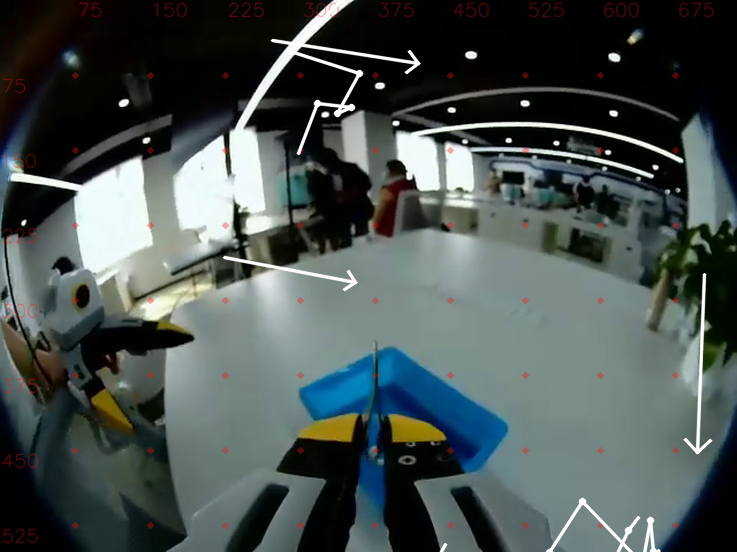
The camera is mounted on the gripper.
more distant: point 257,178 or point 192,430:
point 257,178
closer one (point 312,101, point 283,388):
point 283,388
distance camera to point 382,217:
1.7 metres
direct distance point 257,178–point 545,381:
4.5 metres
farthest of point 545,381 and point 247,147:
point 247,147
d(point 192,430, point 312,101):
4.1 metres
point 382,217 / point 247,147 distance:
3.3 metres
